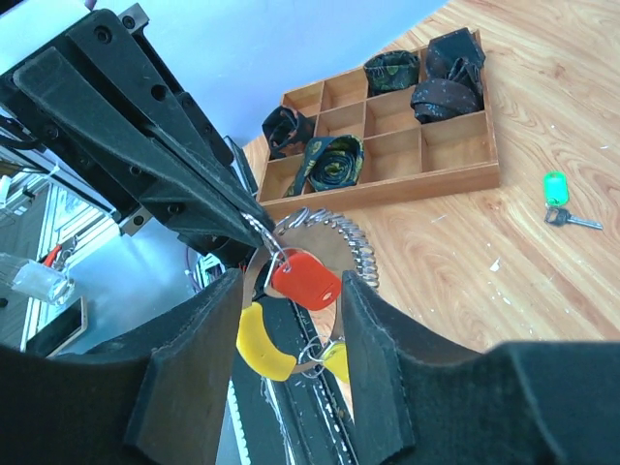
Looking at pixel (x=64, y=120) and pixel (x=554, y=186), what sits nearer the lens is pixel (x=64, y=120).
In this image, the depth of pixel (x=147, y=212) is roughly 8.5 inches.
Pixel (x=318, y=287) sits 7.0 inches from the camera.
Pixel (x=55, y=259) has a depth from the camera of 35.4 inches.
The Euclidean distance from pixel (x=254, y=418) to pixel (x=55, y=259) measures 28.0 inches.
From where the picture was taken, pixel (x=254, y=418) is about 18.4 inches away.
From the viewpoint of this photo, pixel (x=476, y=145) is 20.2 inches away.
